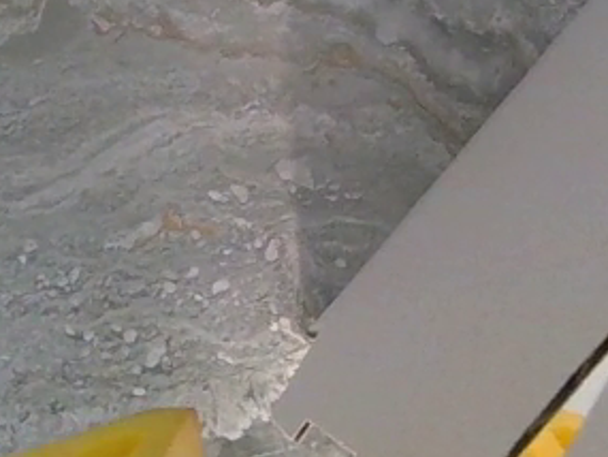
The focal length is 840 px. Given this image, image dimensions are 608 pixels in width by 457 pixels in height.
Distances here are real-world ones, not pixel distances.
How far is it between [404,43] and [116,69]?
3.06 inches

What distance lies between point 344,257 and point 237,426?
1.95 inches

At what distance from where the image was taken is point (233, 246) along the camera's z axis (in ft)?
0.704

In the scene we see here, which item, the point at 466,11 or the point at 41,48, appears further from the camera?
the point at 466,11

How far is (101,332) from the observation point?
0.207 m

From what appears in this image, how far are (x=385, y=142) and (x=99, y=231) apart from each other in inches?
3.05

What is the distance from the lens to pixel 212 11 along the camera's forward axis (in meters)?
0.216

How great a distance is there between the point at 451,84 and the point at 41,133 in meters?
0.109

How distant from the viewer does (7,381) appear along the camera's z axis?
0.662 ft

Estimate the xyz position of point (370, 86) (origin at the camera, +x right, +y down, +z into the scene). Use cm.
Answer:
(1.8, -3.9, 22.4)

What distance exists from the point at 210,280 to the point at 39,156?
5.2 cm

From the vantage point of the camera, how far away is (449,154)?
0.749ft

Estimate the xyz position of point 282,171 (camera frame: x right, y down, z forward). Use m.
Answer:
(-0.005, -0.015, 0.218)

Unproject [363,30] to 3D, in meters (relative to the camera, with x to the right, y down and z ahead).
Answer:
(0.016, -0.054, 0.225)

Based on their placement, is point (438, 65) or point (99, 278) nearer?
point (99, 278)

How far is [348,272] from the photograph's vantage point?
0.221 m

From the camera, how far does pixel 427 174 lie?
0.743 ft

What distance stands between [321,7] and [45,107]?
0.076 m

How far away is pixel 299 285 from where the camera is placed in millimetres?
218

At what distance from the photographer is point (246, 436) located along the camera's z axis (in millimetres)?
213
